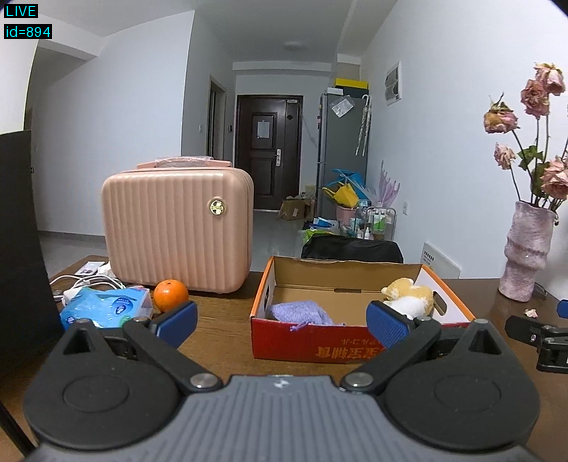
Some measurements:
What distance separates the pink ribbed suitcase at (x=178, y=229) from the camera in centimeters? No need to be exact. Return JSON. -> {"value_cm": 45}
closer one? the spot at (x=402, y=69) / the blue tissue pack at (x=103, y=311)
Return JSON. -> {"value": "blue tissue pack at (x=103, y=311)"}
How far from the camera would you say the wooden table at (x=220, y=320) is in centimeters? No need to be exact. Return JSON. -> {"value_cm": 43}
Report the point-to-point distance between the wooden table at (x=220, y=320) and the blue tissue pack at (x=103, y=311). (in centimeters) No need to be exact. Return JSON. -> {"value_cm": 20}
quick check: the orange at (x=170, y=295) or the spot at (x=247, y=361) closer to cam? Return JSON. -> {"value": "spot at (x=247, y=361)"}
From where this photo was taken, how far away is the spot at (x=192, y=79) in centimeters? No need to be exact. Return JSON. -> {"value_cm": 243}
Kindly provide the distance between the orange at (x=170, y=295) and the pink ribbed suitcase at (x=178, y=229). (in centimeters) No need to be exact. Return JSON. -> {"value_cm": 12}
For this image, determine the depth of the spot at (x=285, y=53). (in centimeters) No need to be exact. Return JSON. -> {"value_cm": 348}
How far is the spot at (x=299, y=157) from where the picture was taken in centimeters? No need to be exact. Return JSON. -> {"value_cm": 461}
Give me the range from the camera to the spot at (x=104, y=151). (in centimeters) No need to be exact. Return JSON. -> {"value_cm": 246}
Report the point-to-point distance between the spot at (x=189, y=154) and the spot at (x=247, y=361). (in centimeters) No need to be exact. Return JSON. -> {"value_cm": 281}
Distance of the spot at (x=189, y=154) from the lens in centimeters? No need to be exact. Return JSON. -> {"value_cm": 272}
